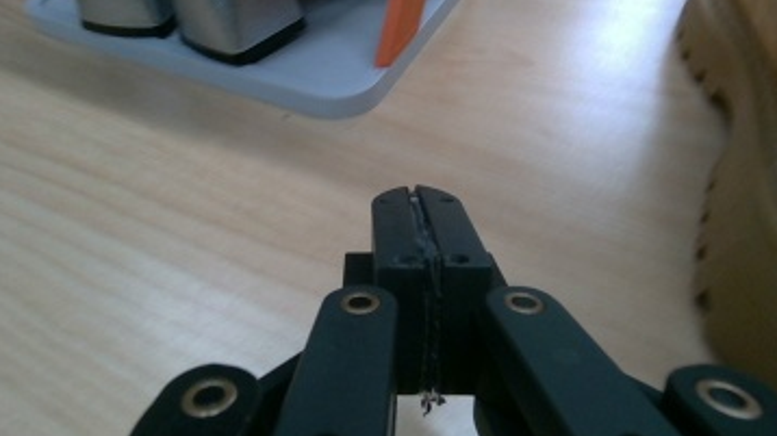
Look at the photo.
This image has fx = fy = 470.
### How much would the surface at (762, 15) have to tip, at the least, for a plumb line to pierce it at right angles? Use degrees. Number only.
87

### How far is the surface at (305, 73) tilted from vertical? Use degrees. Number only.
83

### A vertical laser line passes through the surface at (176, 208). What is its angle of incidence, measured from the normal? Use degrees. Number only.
0

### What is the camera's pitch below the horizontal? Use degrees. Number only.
52

